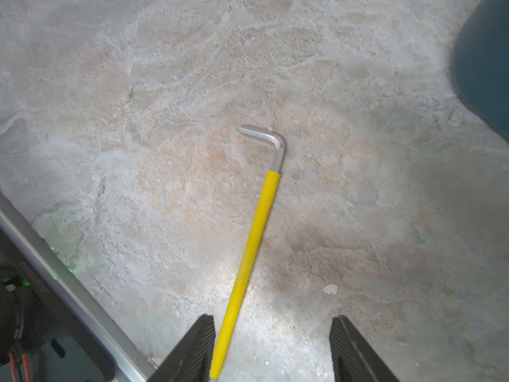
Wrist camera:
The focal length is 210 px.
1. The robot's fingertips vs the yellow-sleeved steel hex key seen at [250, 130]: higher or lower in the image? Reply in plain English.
The robot's fingertips are lower in the image.
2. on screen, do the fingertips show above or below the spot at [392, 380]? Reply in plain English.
The fingertips appear above the spot at [392, 380] in the photo.
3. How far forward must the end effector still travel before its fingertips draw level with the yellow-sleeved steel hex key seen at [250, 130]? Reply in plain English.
Looking down the gripper's axis, the fingertips are behind the yellow-sleeved steel hex key seen at [250, 130] by 10.7 centimetres.
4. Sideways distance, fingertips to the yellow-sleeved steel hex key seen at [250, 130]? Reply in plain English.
Relative to the jaws, the side-to-side position of the yellow-sleeved steel hex key seen at [250, 130] is 1.9 centimetres left.
